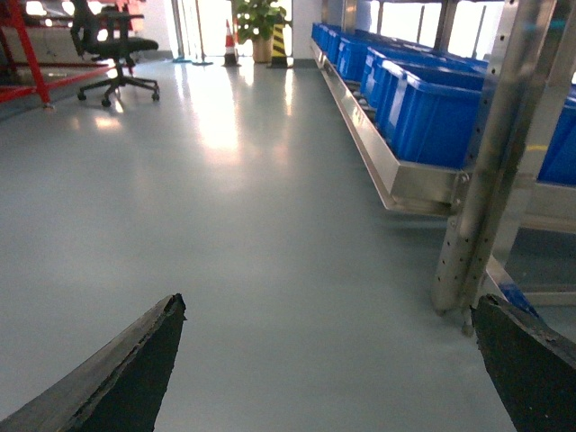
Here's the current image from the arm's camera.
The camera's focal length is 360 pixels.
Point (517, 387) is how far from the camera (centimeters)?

8.3 centimeters

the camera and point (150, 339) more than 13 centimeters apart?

no

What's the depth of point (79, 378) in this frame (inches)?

2.7 inches

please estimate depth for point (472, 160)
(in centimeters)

67.8 centimeters

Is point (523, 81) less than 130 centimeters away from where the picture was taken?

yes

